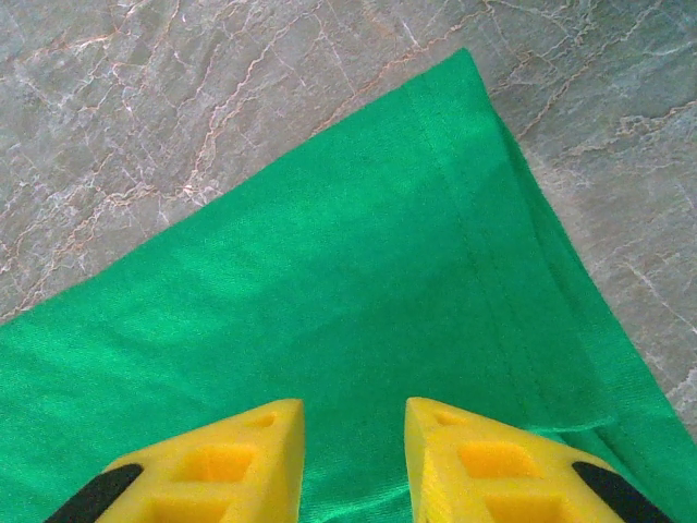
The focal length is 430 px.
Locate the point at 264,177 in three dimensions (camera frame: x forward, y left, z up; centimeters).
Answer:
(14.8, 3.1, 2.8)

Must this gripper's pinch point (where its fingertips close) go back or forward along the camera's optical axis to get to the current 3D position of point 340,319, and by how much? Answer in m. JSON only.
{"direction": "forward", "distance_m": 0.046}

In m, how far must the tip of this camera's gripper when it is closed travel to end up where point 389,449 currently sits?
0.049

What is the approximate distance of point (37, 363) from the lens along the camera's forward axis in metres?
0.164

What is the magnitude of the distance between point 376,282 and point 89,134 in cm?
12.8

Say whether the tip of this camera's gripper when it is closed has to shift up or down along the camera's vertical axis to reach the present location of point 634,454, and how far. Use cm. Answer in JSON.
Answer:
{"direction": "down", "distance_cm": 2.0}

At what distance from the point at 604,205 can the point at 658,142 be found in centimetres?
2.3

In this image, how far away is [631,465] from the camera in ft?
0.389

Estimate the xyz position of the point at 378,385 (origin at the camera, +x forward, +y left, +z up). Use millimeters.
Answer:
(135, -8, -40)

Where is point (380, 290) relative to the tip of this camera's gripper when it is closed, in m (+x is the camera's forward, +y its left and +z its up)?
(0.043, -0.008, 0.025)

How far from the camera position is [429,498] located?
68mm

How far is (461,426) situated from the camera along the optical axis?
0.075m

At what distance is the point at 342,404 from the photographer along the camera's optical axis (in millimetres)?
137

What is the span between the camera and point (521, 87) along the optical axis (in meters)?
0.131

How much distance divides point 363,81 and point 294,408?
10.8cm

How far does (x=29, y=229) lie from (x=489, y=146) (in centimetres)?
17.8

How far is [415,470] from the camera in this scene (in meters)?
0.080

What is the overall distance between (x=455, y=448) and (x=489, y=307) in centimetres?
6.7

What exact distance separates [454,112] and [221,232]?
8.8 centimetres

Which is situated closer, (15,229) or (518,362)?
(518,362)

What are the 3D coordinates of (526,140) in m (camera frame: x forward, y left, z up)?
(0.130, -0.053, 0.036)

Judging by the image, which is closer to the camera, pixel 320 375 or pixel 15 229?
pixel 320 375

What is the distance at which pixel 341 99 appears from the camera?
0.472ft

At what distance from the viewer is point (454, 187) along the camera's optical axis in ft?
0.436
